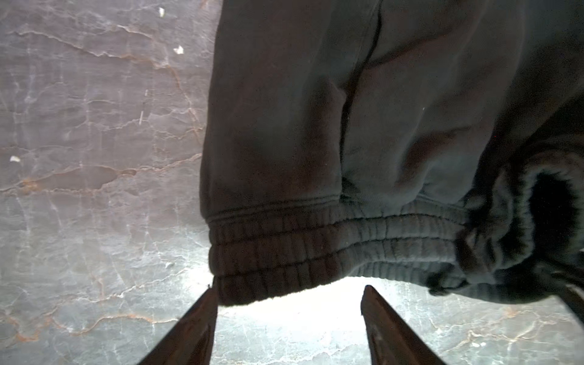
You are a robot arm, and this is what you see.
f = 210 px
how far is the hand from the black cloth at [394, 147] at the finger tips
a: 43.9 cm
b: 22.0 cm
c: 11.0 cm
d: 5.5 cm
c
